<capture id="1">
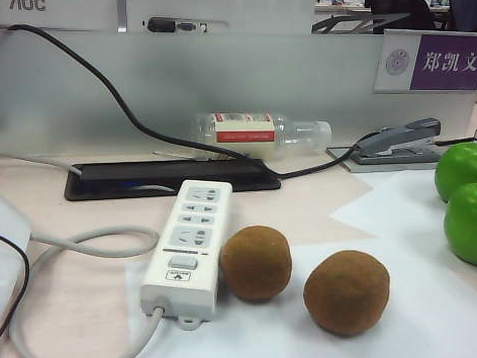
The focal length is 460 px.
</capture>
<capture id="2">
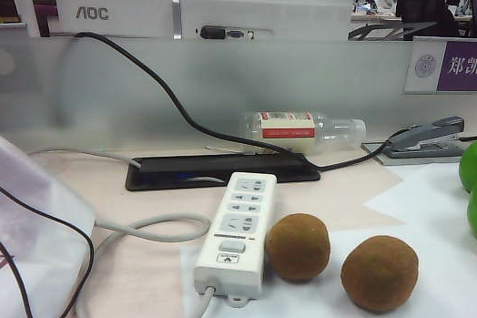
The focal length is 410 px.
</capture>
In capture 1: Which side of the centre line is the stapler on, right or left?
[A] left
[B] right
B
